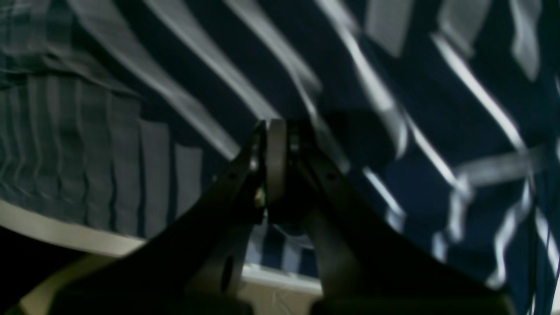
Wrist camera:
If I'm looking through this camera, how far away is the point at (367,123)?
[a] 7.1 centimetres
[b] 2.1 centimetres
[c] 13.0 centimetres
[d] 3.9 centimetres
[c] 13.0 centimetres
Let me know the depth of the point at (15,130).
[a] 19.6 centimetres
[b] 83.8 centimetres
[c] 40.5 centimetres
[a] 19.6 centimetres
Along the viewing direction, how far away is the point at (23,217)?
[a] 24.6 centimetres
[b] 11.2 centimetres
[a] 24.6 centimetres
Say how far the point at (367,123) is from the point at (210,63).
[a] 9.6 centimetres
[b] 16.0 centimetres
[a] 9.6 centimetres
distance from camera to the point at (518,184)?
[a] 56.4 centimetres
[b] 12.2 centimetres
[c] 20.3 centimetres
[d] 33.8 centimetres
[b] 12.2 centimetres
